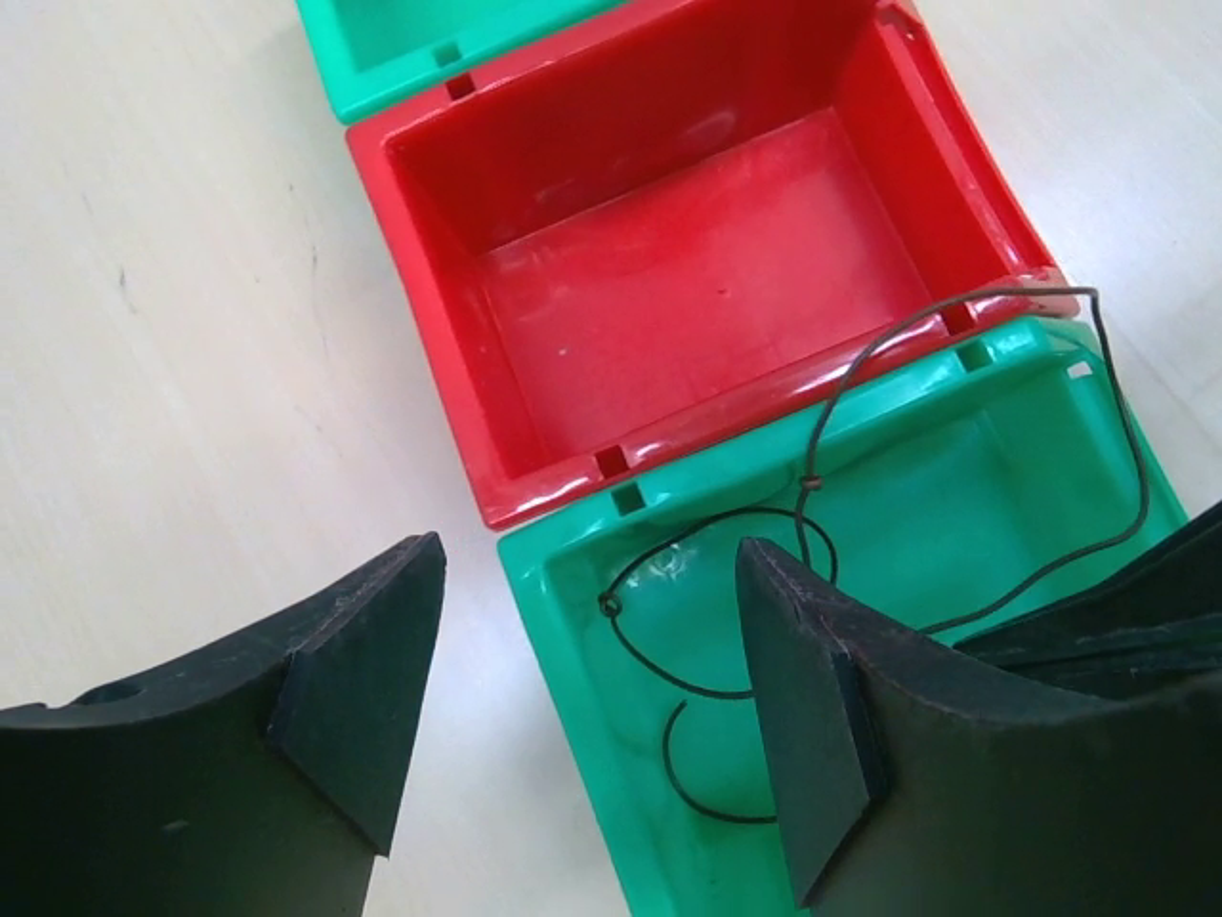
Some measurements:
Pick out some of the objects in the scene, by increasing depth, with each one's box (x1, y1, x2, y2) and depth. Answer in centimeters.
thin black cable: [794, 287, 1106, 567], 17.6 cm
green plastic bin: [500, 319, 1186, 917], 24.5 cm
thin black cable: [598, 506, 838, 701], 24.7 cm
red plastic bin: [349, 0, 1062, 527], 26.7 cm

